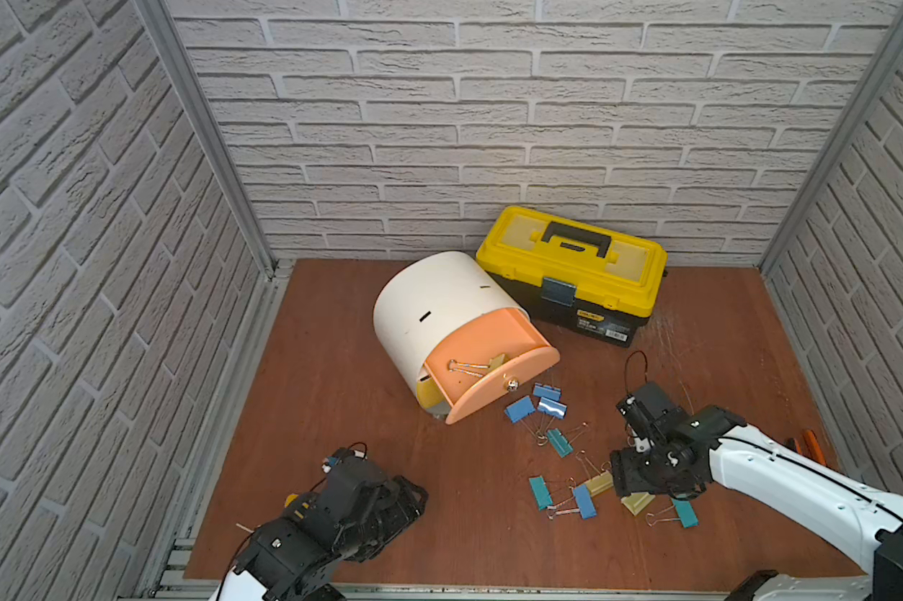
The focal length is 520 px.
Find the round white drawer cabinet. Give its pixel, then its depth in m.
(427, 295), 0.896 m
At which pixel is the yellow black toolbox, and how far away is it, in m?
(602, 286), 0.978 m
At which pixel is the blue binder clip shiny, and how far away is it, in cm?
(554, 408), 97.9 cm
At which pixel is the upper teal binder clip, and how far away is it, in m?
(559, 441), 0.940 m
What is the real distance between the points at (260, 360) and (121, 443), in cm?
31.8
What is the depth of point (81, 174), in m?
0.690
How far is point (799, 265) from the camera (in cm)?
115.5
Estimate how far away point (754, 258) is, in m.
1.245
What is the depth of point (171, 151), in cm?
89.3
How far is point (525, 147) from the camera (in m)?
1.036
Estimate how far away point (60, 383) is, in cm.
66.1
